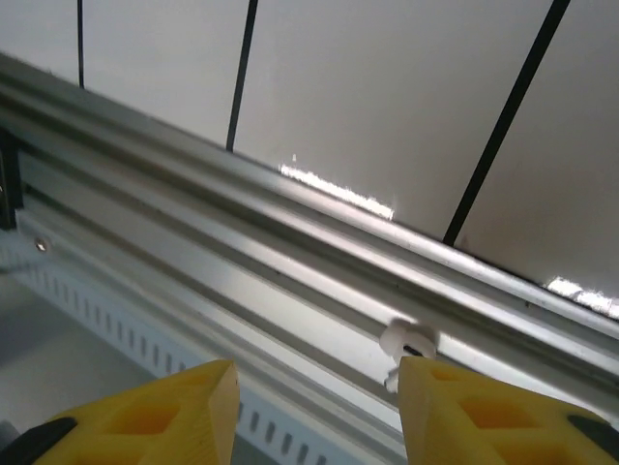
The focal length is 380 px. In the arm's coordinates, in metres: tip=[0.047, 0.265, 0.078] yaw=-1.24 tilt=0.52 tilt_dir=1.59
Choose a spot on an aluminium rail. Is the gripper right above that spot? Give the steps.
Aluminium rail: at (193, 193)
Where the gripper would land: (400, 273)
Gap right in the picture ≈ -0.104 m
Gap up in the picture ≈ 0.025 m
Picture right, in the arm's axes = (cos(yaw), sin(yaw)) = (cos(-1.24), sin(-1.24)) = (0.325, -0.946)
Picture up, in the arm's axes = (-sin(yaw), cos(yaw)) = (0.946, 0.325)
Move = gap right · picture right + gap up · picture up = -0.104 · (0.325, -0.946) + 0.025 · (0.946, 0.325) = (-0.010, 0.107) m
Target = tip + move = (0.047, 0.265) + (-0.010, 0.107) = (0.037, 0.372) m
Distance to move = √((-0.010)² + 0.107²) = 0.107 m
Lined up (within 0.02 m)? 0.107 ≥ 0.02, so no
